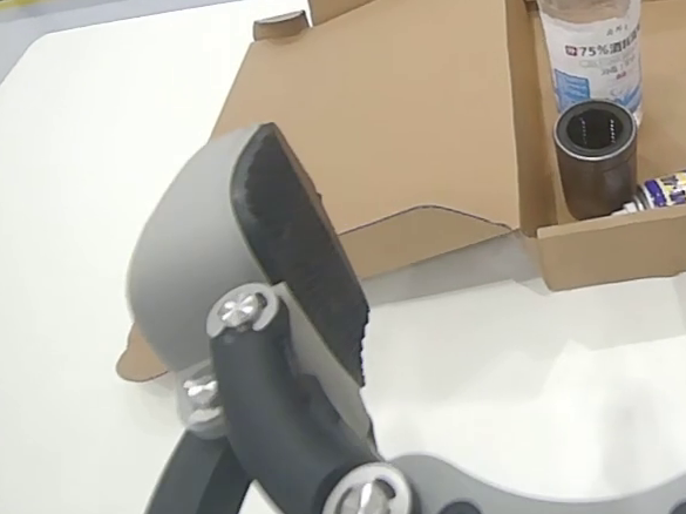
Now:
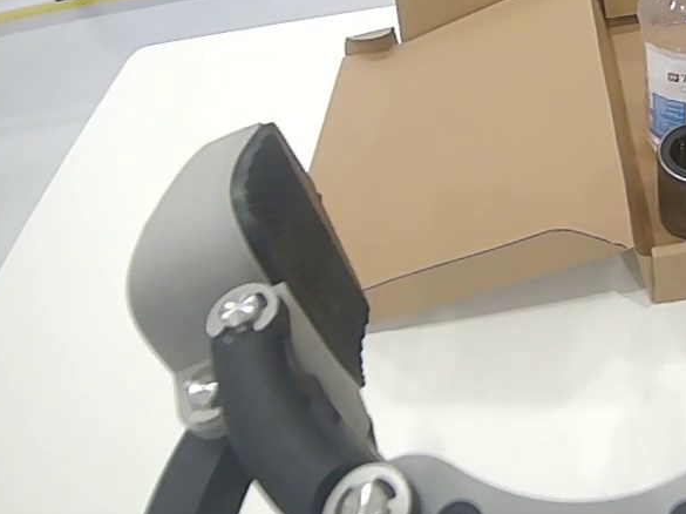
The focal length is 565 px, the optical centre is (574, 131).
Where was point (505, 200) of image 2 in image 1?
[395, 182]
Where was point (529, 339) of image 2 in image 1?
[417, 331]
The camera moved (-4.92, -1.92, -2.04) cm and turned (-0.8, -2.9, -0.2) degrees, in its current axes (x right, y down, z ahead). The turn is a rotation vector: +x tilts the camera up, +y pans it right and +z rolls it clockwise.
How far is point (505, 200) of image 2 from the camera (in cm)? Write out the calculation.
Match in image 1: (395, 182)
Lens distortion: small
With the camera's turn undone = (395, 182) rotated by (0.8, 2.9, 0.2) degrees = (426, 173)
Shift in x = 426 - 505 = -79 px
Pixels from centre = 426 - 574 = -148 px
Depth = (focal length * move right - pixels from centre * move ahead) / shift = (565 * (-4.92) - (-148) * (-2.04)) / (-79) = (-2779.8 - 301.92) / (-79) = -3081.72 / (-79) = 39.0 cm
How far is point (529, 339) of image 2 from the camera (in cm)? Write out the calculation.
Match in image 1: (417, 331)
Lens distortion: small
With the camera's turn undone = (417, 331) rotated by (0.8, 2.9, 0.2) degrees = (447, 319)
Shift in x = 447 - 529 = -82 px
Pixels from centre = 447 - 574 = -127 px
Depth = (focal length * move right - pixels from centre * move ahead) / shift = (565 * (-4.92) - (-127) * (-2.04)) / (-82) = (-2779.8 - 259.08) / (-82) = -3038.88 / (-82) = 37.1 cm
